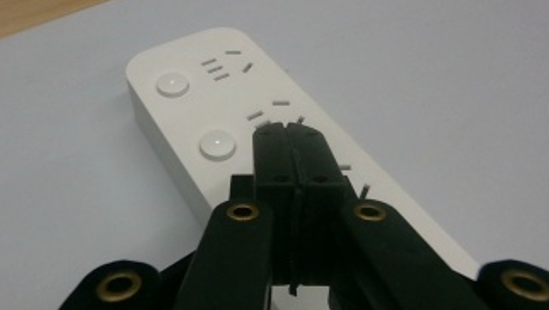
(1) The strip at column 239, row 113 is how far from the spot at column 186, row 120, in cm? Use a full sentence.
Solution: The vector from the spot at column 186, row 120 to the strip at column 239, row 113 has a length of 2.3 centimetres.
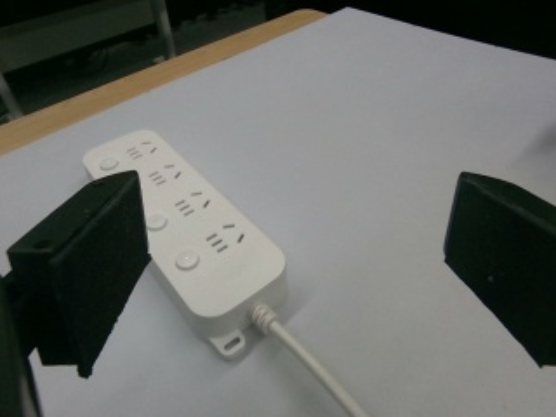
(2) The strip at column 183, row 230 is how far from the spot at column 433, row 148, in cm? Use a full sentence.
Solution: The vector from the spot at column 433, row 148 to the strip at column 183, row 230 has a length of 25.5 centimetres.
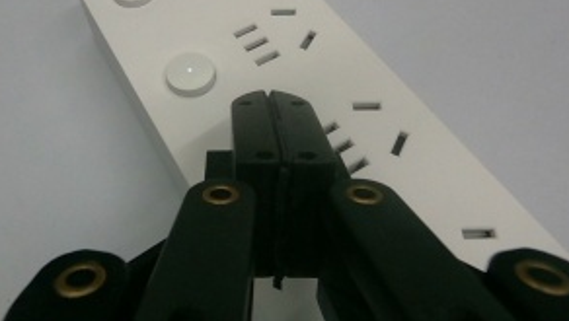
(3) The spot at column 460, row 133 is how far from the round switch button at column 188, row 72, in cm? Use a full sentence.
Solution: The vector from the round switch button at column 188, row 72 to the spot at column 460, row 133 has a length of 9.9 centimetres.
